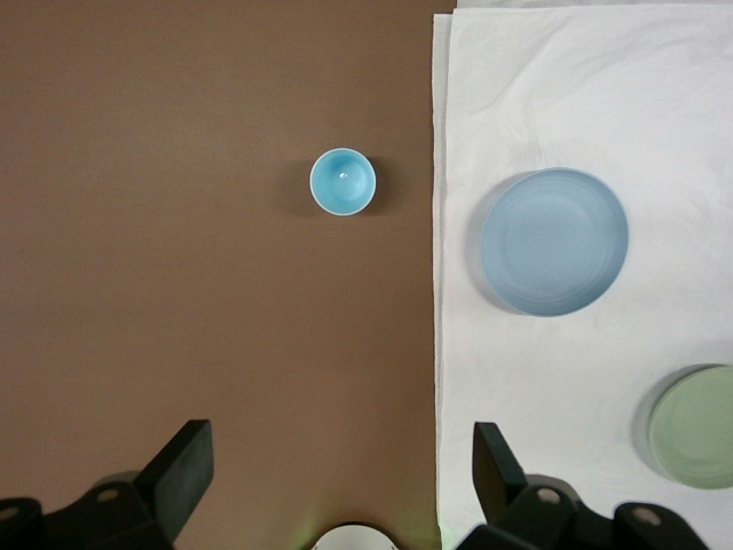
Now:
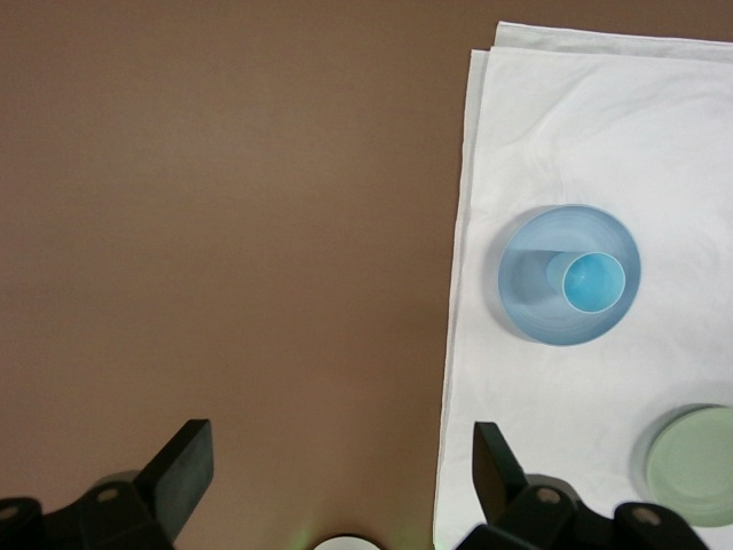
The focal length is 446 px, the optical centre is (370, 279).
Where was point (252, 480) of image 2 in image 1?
[251, 476]
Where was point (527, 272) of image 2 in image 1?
[511, 243]
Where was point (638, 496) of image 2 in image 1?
[643, 463]
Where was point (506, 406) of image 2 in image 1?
[501, 382]
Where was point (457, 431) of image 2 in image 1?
[452, 412]
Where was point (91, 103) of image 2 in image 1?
[46, 106]
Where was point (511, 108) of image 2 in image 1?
[480, 73]
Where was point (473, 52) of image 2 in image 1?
[436, 16]
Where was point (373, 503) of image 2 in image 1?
[375, 489]
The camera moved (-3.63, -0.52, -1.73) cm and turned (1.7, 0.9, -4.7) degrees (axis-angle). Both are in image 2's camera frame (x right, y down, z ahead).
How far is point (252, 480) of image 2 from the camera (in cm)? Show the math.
Same point in image 1: (251, 476)
Lens distortion: small
Without the rotation = (251, 476) rotated by (-1.7, -0.9, 4.7) degrees = (225, 482)
Disparity in x = 225 - 252 = -27 px
Pixels from centre = 225 - 370 = -145 px
Depth = (focal length * move right - pixels from centre * move ahead) / disparity = (446 * (-3.63) - (-145) * (-1.73)) / (-27) = (-1618.98 - 250.85) / (-27) = -1869.83 / (-27) = 69.3 cm
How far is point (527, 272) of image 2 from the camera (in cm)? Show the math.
Same point in image 1: (511, 243)
Lens distortion: small
Without the rotation = (511, 243) rotated by (-1.7, -0.9, 4.7) degrees = (505, 268)
Disparity in x = 505 - 527 = -22 px
Pixels from centre = 505 - 370 = 135 px
Depth = (focal length * move right - pixels from centre * move ahead) / disparity = (446 * (-3.63) - 135 * (-1.73)) / (-22) = (-1618.98 - (-233.55)) / (-22) = -1385.43 / (-22) = 63.0 cm
